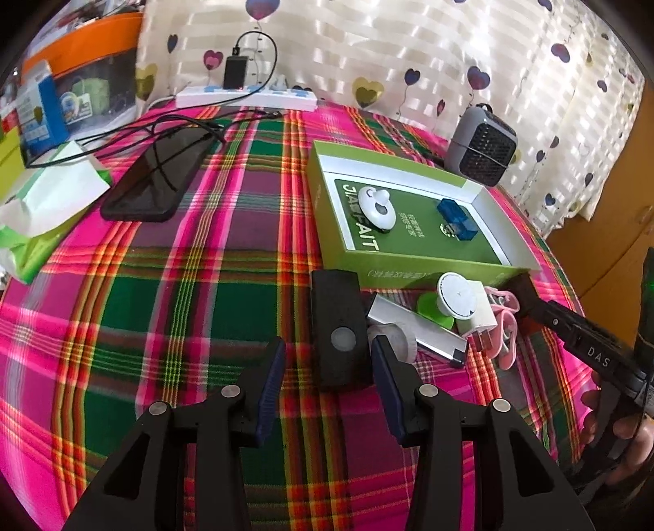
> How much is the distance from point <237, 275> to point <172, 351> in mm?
61
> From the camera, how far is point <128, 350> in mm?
102
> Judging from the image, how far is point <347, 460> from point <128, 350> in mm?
129
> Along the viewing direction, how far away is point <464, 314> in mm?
137
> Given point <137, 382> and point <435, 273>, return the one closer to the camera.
point <137, 382>
